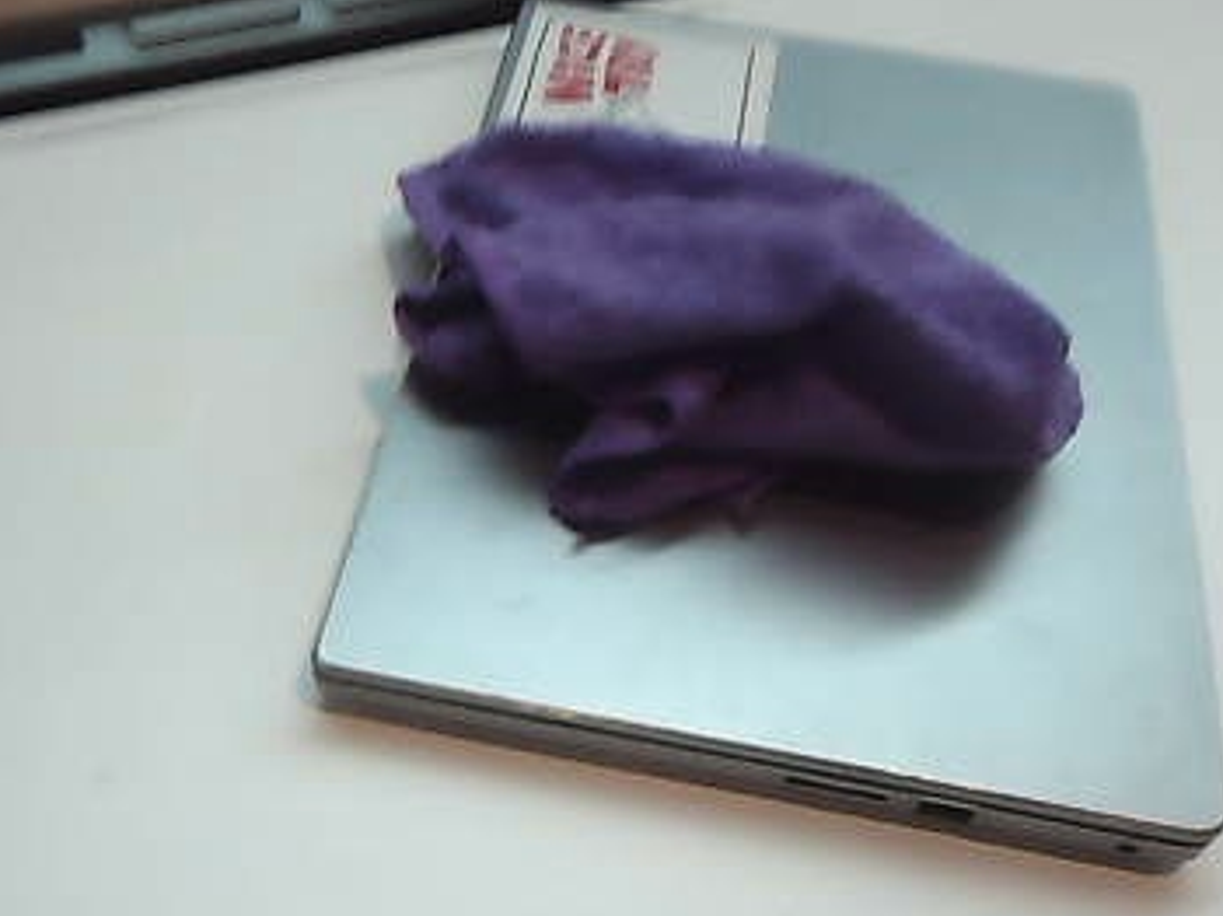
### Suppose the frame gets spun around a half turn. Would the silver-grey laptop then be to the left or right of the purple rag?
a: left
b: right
a

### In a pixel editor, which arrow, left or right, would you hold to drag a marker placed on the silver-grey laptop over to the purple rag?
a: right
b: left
b

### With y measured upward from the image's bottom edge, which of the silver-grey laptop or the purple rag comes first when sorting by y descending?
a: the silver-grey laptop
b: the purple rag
b

